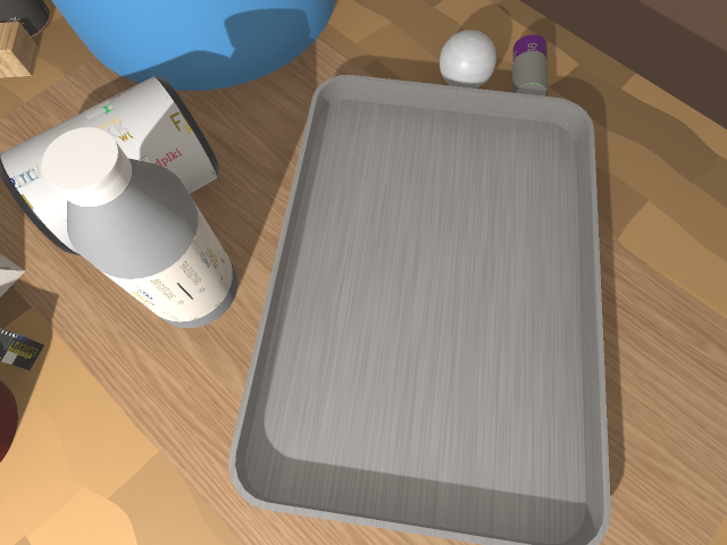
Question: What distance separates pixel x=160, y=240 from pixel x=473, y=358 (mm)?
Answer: 194 mm

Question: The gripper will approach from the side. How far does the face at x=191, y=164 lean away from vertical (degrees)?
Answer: 16 deg

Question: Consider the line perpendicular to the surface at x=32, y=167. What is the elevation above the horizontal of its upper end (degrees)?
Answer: 82 deg

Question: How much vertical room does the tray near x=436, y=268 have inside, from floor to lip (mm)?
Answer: 23 mm

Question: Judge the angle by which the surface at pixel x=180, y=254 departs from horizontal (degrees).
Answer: 90 deg

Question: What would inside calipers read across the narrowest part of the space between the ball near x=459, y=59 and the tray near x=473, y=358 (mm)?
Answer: 10 mm

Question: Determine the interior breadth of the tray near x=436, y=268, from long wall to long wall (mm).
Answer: 195 mm

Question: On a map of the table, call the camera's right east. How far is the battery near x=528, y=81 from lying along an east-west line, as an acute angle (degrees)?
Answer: 82 deg

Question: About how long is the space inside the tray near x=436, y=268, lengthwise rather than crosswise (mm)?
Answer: 288 mm

